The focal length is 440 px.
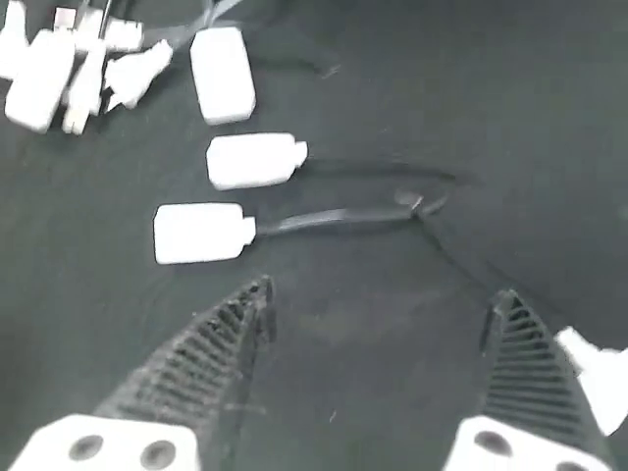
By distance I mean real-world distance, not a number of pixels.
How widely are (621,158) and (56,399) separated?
40.4cm

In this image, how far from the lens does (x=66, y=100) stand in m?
0.268

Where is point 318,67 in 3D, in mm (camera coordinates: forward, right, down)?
(294, 7, -108)

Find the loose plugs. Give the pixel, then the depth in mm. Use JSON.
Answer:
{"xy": [36, 78], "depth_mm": 253}

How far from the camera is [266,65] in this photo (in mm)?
291

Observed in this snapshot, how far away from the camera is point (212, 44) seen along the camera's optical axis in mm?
270

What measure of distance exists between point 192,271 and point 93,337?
0.072 metres

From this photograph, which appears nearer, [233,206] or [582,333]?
[233,206]

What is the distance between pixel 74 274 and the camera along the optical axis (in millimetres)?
277

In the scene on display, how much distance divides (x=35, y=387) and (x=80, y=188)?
0.124 meters

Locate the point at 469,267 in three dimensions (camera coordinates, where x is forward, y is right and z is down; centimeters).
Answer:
(30.1, 10.8, 2.5)

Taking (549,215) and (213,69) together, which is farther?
(549,215)

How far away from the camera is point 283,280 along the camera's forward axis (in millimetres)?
288

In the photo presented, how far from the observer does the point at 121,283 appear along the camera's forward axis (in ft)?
0.915

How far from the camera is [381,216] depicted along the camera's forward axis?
0.970 feet

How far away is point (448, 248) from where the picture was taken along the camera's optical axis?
0.300 metres

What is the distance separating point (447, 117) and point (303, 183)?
0.352 ft
